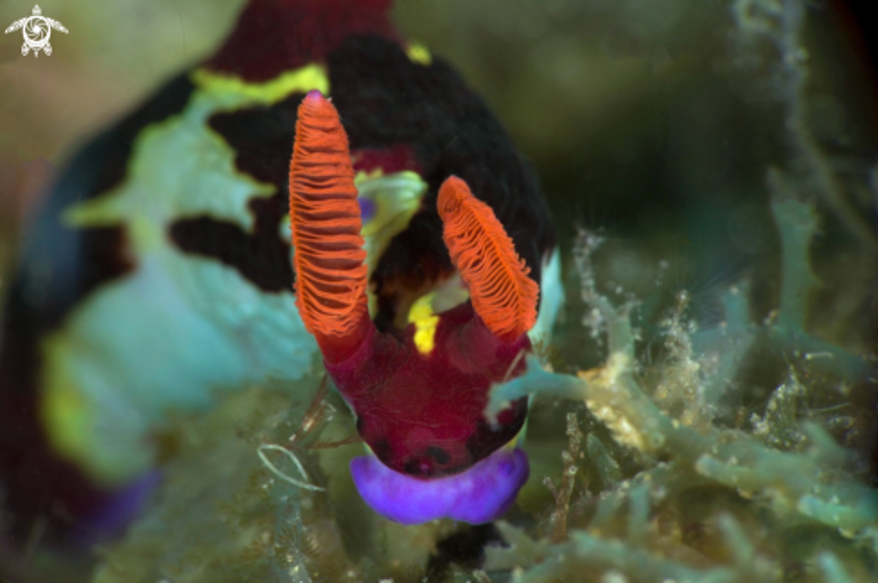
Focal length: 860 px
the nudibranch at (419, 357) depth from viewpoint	1.6 inches
